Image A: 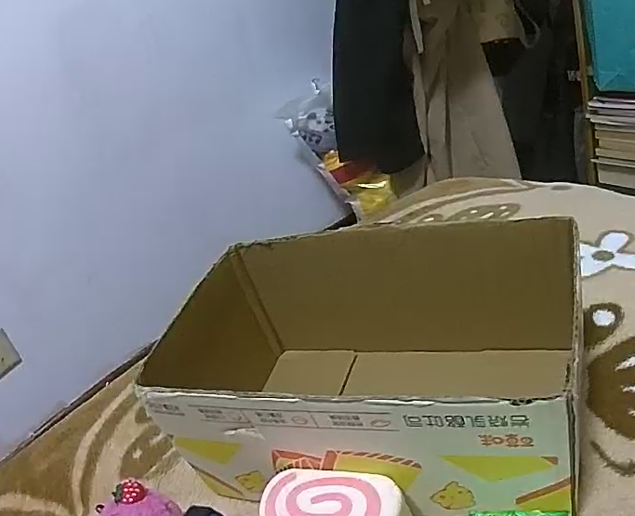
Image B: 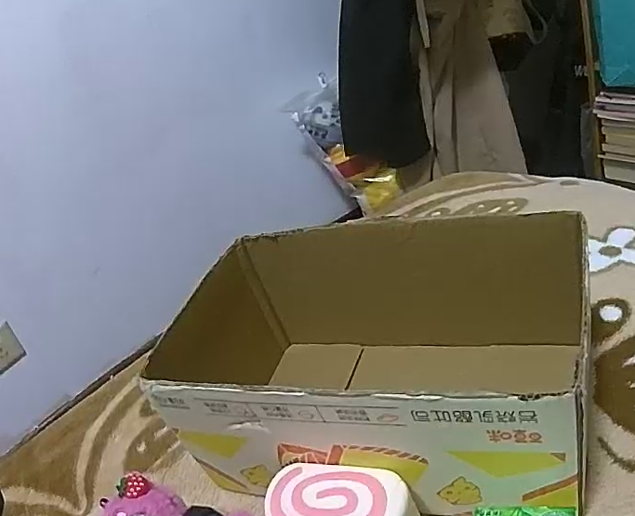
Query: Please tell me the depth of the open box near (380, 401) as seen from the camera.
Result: Around 24.6 centimeters.
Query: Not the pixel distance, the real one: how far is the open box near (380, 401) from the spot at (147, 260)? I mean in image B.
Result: approx 112.9 centimeters
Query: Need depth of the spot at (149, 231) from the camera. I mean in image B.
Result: About 127.7 centimeters from the camera.
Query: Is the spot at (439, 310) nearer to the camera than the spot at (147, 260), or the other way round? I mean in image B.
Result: The spot at (439, 310) is the nearer one.
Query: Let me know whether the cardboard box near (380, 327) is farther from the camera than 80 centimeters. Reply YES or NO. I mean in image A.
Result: NO
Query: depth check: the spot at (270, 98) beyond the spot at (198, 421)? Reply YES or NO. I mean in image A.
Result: YES
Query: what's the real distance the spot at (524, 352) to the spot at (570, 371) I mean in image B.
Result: My estimate is 3.9 centimeters.
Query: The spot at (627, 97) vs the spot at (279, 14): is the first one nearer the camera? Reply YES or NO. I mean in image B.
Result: YES
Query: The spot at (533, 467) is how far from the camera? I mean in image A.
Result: About 24.2 centimeters.
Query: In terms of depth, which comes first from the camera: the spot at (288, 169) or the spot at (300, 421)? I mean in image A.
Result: The spot at (300, 421) is closest.
